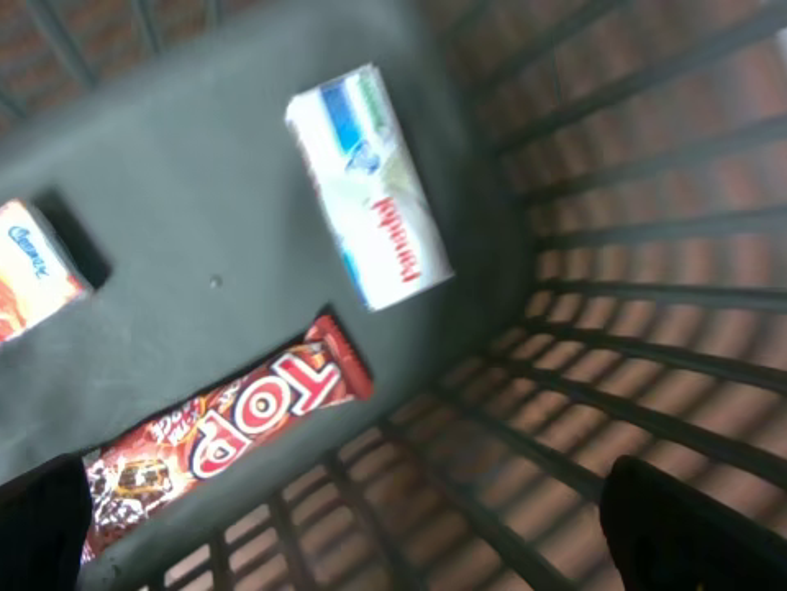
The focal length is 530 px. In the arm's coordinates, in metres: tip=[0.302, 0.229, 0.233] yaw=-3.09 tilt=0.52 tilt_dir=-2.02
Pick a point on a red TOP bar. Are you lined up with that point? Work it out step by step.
Red TOP bar: pixel (227, 435)
Spot straight below the gripper: (243, 352)
Error right in the picture ≈ -0.009 m
Error up in the picture ≈ -0.043 m
Picture right, in the arm's axes = (cos(yaw), sin(yaw)) = (cos(-3.09), sin(-3.09)) = (-0.999, -0.052)
Picture up, in the arm's axes = (-sin(yaw), cos(yaw)) = (0.052, -0.999)
Move = error right * picture right + error up * picture up = -0.009 * (-0.999, -0.052) + (-0.043) * (0.052, -0.999) = (0.007, 0.043) m
New position = tip + move = (0.302, 0.229) + (0.007, 0.043) = (0.309, 0.272) m
Distance to move = sqrt(0.007^2 + 0.043^2) = 0.044 m
Lined up (within 0.02 m)? 0.044 >= 0.02, so no
